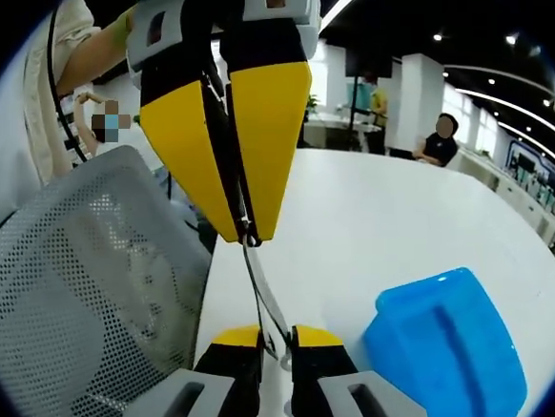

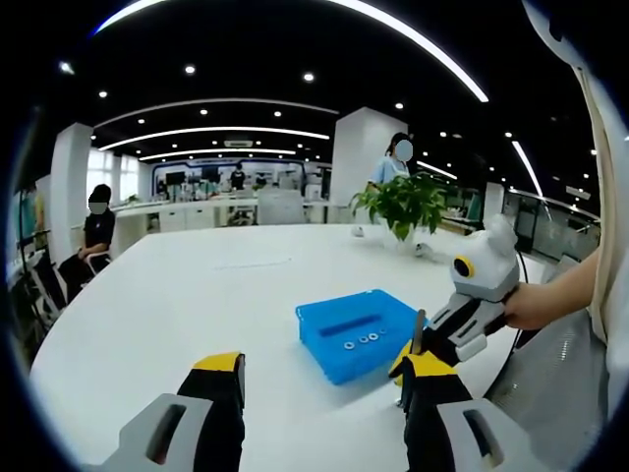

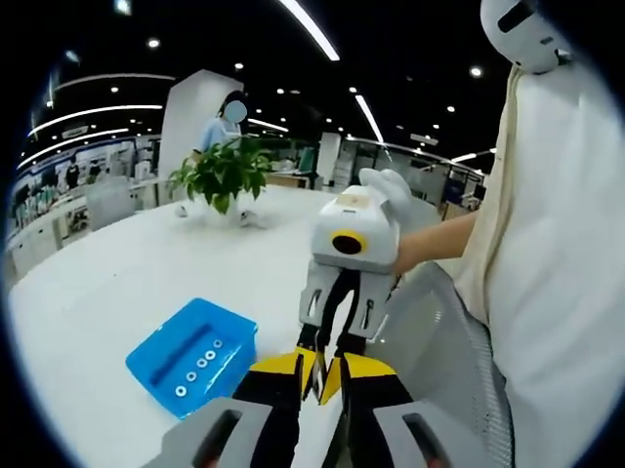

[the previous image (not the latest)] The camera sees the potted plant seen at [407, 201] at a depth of 0.673 m.
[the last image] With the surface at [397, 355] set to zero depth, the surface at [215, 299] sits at 0.092 m.
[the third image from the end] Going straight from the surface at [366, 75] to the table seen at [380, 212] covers 1.629 m.
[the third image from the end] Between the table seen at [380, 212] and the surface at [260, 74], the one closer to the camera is the surface at [260, 74].
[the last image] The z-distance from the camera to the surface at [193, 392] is 0.179 m.
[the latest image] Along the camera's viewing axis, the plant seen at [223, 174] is 0.543 m out.
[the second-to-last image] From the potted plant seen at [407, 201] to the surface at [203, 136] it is 5.665 m.
